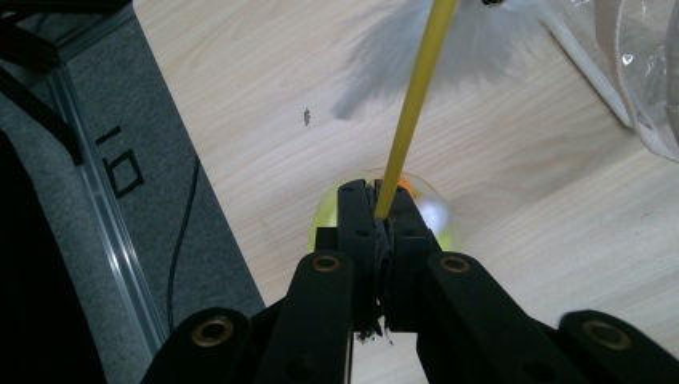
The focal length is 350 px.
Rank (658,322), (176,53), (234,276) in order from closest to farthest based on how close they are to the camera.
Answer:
(658,322) < (176,53) < (234,276)

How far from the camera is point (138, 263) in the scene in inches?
41.45

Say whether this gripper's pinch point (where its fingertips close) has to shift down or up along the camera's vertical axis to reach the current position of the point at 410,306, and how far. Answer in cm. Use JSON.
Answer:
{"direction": "down", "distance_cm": 2.2}

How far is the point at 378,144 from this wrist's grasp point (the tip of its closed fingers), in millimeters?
198

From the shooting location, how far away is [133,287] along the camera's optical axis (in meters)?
1.051

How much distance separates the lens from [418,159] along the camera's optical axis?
0.971 ft

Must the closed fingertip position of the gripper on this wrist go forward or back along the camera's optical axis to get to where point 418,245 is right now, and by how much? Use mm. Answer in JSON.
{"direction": "back", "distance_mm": 26}

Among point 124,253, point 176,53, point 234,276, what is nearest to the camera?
point 176,53

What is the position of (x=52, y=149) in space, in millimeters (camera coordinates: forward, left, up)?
(1122, 934, 137)

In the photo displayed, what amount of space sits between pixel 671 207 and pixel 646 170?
3.2cm

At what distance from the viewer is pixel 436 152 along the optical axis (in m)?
0.294

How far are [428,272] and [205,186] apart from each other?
1.030m

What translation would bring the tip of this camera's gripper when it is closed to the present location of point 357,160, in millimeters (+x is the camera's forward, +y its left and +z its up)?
(194, -7, 34)

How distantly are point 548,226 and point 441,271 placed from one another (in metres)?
0.249

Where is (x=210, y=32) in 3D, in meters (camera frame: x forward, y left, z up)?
(0.340, 0.125, 0.157)

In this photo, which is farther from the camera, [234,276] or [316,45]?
[234,276]

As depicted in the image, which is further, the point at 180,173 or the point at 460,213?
the point at 180,173

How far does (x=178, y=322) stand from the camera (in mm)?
1026

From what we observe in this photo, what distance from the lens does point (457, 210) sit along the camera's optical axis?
0.944ft

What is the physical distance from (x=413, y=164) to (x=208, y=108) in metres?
0.202

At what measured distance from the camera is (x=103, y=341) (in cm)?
105.2

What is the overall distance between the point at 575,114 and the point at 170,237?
104.9cm

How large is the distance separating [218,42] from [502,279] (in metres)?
0.335

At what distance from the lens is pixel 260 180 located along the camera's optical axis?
32.2 centimetres

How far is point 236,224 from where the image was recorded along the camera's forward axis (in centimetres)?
32.4

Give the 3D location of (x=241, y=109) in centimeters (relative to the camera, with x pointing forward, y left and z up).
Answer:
(32.9, 9.2, 7.8)

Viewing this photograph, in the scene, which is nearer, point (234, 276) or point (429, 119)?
point (429, 119)
